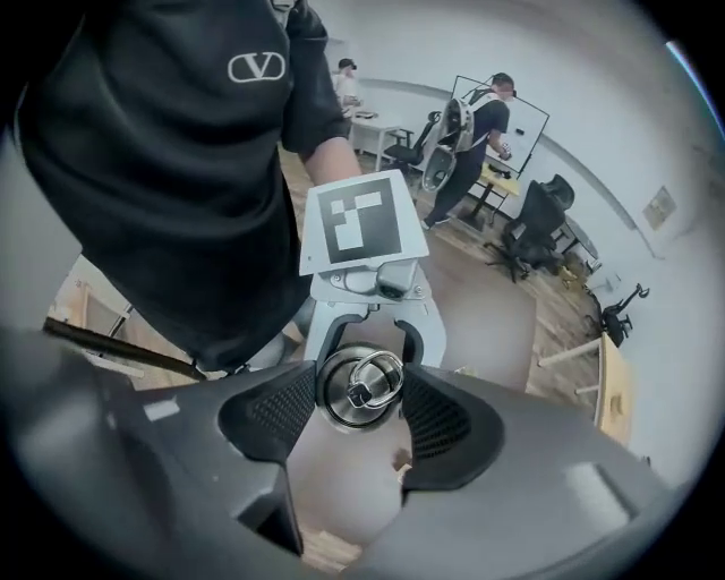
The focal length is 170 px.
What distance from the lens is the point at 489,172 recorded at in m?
1.590

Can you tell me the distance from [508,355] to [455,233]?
1.962 meters

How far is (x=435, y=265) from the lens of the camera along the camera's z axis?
708 mm

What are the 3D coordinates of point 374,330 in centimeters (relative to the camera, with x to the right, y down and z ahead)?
(4.7, 15.6, 55.6)

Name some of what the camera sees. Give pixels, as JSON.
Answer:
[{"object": "steel lid", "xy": [360, 389]}]

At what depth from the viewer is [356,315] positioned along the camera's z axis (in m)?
0.149

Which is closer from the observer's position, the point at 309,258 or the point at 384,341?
the point at 309,258

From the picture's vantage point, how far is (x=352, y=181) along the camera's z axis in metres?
0.106

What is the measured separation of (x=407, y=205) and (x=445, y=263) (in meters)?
0.709

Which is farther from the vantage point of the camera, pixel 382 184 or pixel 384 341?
pixel 384 341

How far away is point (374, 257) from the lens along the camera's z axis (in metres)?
0.112

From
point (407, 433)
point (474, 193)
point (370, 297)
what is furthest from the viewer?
point (474, 193)

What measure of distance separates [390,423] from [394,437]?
1.90 inches

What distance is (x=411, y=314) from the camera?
0.141 m

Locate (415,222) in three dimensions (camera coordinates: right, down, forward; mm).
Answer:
(36, -40, 105)

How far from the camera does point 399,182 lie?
102 mm

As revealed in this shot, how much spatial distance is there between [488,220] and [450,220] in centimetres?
79.7

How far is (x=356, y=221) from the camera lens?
0.360 ft
